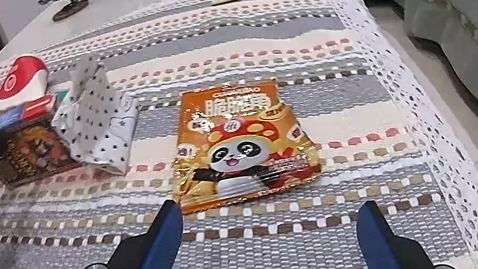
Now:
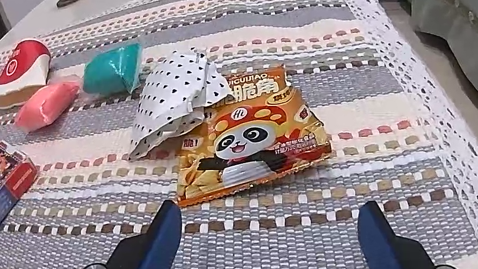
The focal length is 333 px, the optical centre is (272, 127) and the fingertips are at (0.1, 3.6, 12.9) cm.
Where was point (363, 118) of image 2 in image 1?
[353, 127]
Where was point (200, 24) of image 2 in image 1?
[193, 37]
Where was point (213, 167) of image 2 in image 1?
[208, 178]
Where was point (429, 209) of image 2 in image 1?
[416, 213]
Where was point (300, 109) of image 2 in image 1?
[292, 128]
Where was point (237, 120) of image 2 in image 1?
[230, 132]
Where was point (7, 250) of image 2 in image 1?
[11, 262]
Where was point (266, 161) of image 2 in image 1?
[259, 176]
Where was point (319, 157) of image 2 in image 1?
[310, 176]
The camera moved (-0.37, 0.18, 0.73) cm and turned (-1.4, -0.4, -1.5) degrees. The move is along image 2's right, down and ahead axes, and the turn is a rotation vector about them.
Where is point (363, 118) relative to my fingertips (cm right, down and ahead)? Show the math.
In image 1: (353, 127)
Lens distortion: small
Corrected for the turn = (353, 127) rotated by (1.4, 0.4, 1.5) degrees = (356, 121)
Parallax in x = 356 - 363 = -7 px, too small to triangulate
Depth: about 20.7 cm
Right of the camera = (x - centre x) * depth / focal length = (363 - 272) * 20.7 / 333 = 5.7 cm
Down from the camera = (y - centre y) * depth / focal length = (118 - 127) * 20.7 / 333 = -0.6 cm
From the fingertips = (right, down, depth) - fingertips = (5.7, -0.6, 20.7) - (0.1, 3.6, 12.9) = (5.6, -4.2, 7.8) cm
If I closed now, would that point be between the fingertips? no
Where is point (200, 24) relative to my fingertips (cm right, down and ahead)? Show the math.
In image 1: (193, 37)
Lens distortion: small
Corrected for the turn = (193, 37) rotated by (1.4, 0.4, 1.5) degrees = (197, 26)
Parallax in x = 197 - 200 = -3 px, too small to triangulate
Depth: about 34.0 cm
Right of the camera: about -7.8 cm
Down from the camera: about -11.1 cm
From the fingertips = (right, down, depth) - fingertips = (-7.8, -11.1, 34.0) - (0.1, 3.6, 12.9) = (-7.9, -14.7, 21.1) cm
If I closed now, would that point be between the fingertips? no
